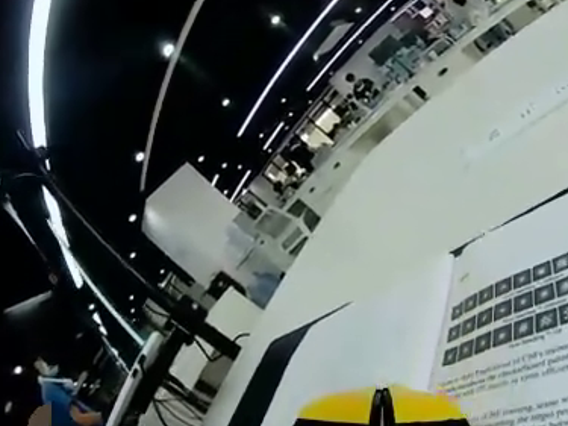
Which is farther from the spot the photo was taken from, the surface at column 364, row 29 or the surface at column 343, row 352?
surface at column 364, row 29

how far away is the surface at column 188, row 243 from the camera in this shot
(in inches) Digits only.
172.5

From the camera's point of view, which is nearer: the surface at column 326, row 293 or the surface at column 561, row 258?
surface at column 561, row 258

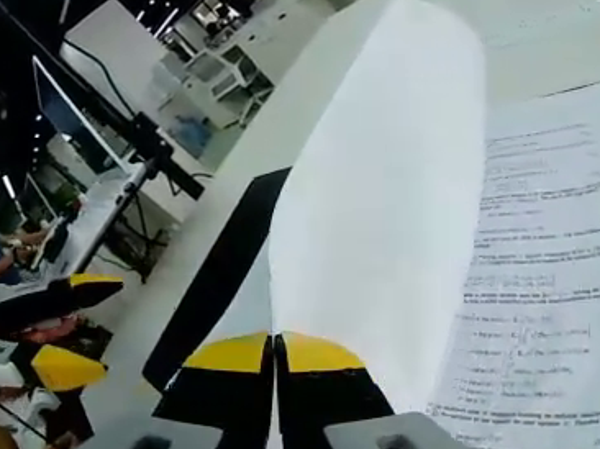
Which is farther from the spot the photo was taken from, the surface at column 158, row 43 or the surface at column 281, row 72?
surface at column 158, row 43

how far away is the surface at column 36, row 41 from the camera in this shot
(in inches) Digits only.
17.4

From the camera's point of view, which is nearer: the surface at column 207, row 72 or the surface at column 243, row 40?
surface at column 243, row 40

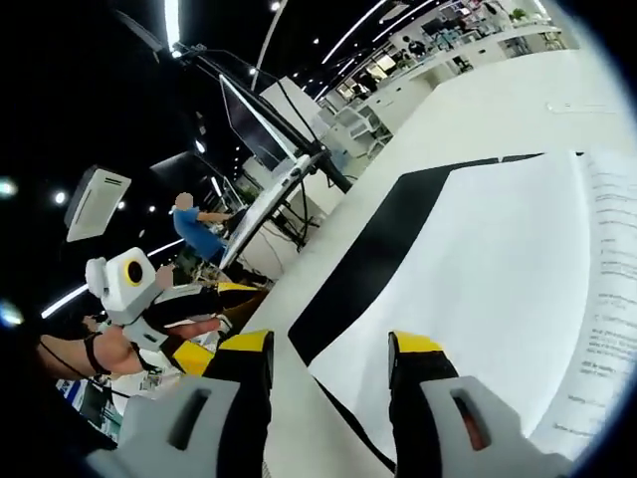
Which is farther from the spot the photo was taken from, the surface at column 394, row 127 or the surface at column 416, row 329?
surface at column 394, row 127

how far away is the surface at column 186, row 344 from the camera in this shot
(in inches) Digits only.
5.1

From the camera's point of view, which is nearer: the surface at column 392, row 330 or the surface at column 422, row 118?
surface at column 392, row 330

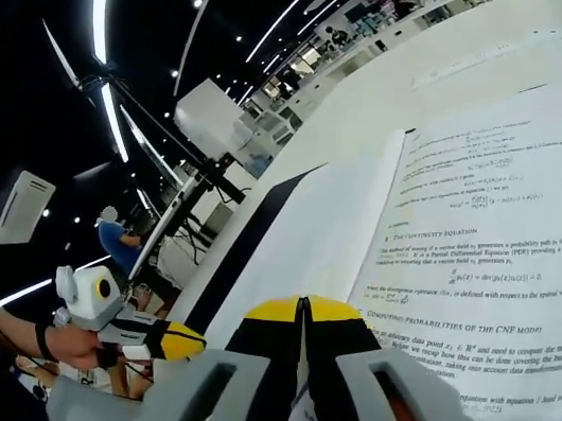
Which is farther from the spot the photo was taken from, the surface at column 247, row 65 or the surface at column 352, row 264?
surface at column 247, row 65

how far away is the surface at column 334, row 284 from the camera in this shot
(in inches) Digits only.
5.3

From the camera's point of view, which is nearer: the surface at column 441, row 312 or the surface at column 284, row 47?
surface at column 441, row 312

